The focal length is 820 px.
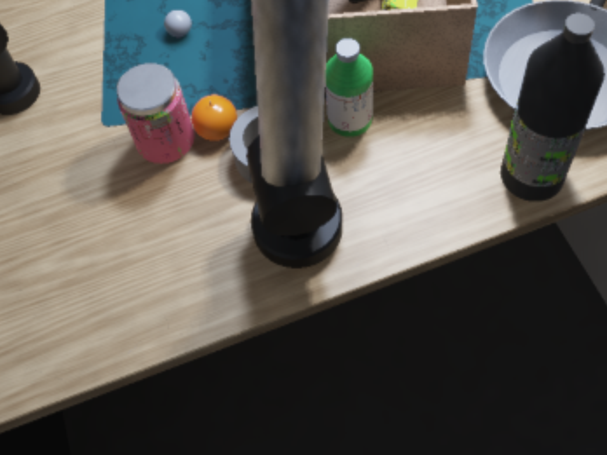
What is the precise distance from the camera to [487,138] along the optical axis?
3.837 ft

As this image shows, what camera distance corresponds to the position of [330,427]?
6.271 ft

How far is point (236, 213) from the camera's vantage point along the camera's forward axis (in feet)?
3.740

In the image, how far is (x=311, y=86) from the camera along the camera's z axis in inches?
31.62

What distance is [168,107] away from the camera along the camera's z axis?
108.7 centimetres

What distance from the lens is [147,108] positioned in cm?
106.9

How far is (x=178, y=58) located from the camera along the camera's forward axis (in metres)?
1.275

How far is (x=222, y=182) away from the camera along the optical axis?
3.822 ft

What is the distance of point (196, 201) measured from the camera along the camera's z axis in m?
1.153
